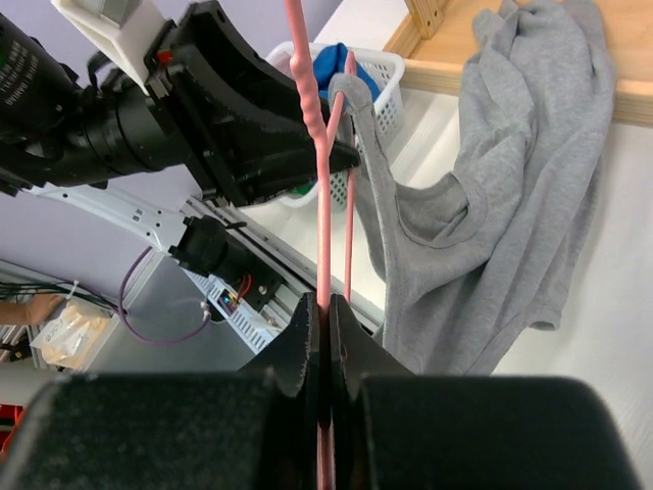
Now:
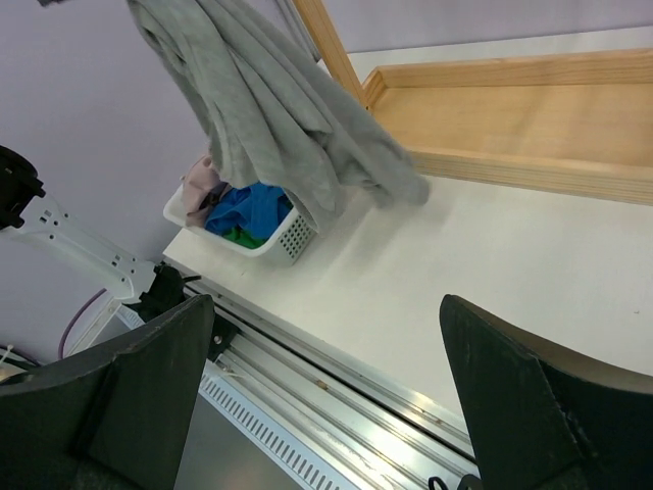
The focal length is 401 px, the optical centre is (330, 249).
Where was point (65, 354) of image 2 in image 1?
[126, 288]
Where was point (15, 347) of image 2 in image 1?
[81, 282]
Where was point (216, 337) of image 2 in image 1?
[261, 287]
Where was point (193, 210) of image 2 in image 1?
hidden
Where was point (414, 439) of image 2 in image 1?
hidden
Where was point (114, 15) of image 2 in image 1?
out of view
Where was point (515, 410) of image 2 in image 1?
on the gripper
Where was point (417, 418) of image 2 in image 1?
hidden
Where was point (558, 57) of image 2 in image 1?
out of view
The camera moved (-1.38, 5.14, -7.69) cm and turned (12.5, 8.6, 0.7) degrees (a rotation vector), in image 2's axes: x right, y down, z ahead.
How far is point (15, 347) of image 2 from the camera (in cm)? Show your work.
Same point in image 1: (81, 282)
Lens distortion: small
With the camera's turn undone = (81, 282) rotated by (-12.5, -8.6, -0.7) degrees = (-26, 387)
Disparity in x = -26 - 15 = -41 px
Pixels from centre = -26 - 330 = -356 px
Depth = (focal length * move right - pixels from centre * move ahead) / disparity = (401 * (-1.38) - (-356) * (-7.69)) / (-41) = (-553.38 - 2737.64) / (-41) = -3291.02 / (-41) = 80.3 cm
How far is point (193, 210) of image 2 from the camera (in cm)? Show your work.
Same point in image 1: hidden, so can't triangulate
Estimated depth: about 69.5 cm
